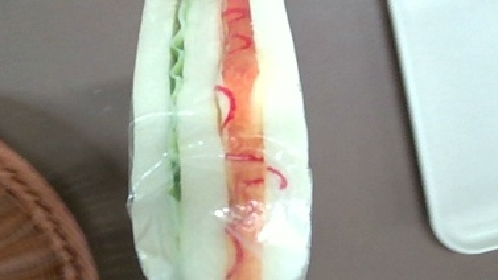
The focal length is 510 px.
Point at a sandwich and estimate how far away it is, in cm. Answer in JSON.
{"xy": [219, 171], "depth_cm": 12.6}
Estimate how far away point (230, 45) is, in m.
0.145
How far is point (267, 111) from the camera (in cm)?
13.3
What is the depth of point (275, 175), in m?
0.126
